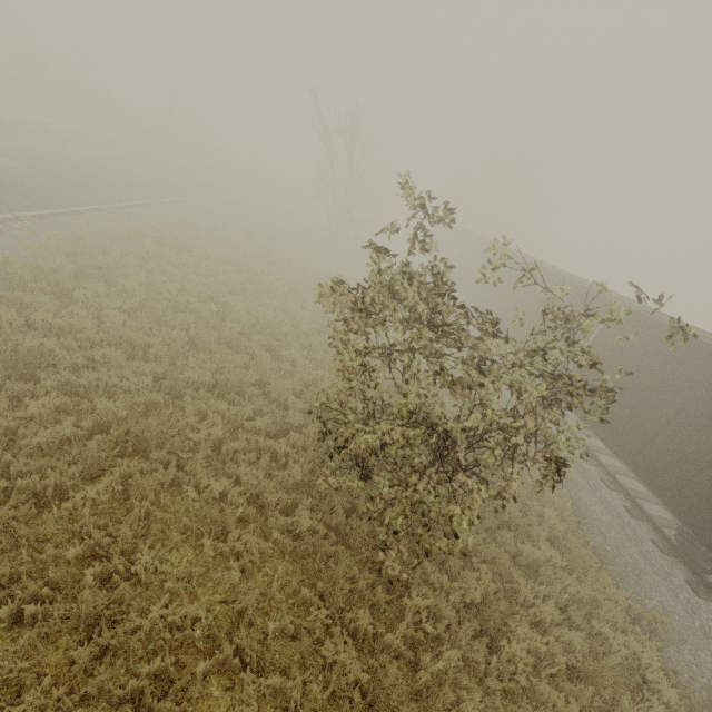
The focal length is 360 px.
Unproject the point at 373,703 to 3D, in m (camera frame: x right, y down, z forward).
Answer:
(0.22, 4.45, 4.55)

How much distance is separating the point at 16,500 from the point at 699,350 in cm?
1420

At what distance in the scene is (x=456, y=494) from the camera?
5.28 meters

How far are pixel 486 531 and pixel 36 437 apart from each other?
8.75 meters

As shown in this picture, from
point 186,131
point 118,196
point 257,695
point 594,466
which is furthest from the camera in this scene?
point 186,131

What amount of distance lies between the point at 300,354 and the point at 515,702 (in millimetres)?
9289

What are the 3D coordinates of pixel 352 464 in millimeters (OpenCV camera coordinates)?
(-83, 2305, 7566)

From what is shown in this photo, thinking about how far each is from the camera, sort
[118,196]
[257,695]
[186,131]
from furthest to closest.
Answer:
[186,131] → [118,196] → [257,695]

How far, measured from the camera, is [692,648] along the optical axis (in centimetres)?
684

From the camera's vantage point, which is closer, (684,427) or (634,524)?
(684,427)

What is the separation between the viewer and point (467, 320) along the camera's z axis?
5.46m

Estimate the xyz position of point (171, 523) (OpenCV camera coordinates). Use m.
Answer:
(-2.92, 2.65, 5.64)

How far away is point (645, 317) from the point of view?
10617 mm

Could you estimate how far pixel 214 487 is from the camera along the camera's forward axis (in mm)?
6055

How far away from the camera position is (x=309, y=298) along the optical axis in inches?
642

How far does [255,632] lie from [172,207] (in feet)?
75.2

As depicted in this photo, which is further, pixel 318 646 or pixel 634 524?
pixel 634 524

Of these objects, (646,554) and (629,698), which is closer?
(629,698)

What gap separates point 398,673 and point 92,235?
51.6ft

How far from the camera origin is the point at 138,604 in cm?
460

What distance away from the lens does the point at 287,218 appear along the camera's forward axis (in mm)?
31562

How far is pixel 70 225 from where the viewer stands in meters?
13.5
